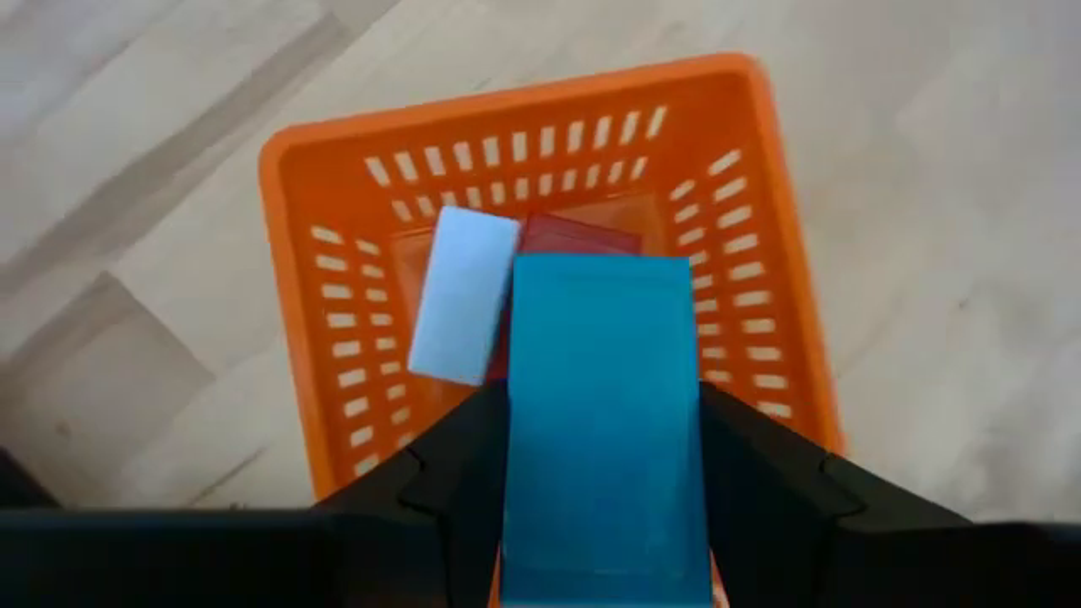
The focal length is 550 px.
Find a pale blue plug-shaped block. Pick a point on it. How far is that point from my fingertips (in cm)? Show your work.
Where the fingertips would meet: at (596, 405), depth ≈ 11.0 cm
Pale blue plug-shaped block: at (467, 279), depth ≈ 10.7 cm
Forward = object depth - fingertip depth = 10.7 - 11.0 = -0.3 cm
Right of the fingertips ≈ -2.5 cm
Down from the fingertips ≈ -2.5 cm
Distance = sqrt(forward^2 + right^2 + down^2) = sqrt((-0.3)^2 + (-2.5)^2 + (-2.5)^2) = 3.5 cm
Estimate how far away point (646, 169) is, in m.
0.16
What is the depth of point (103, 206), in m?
0.16
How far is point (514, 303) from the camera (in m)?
0.10
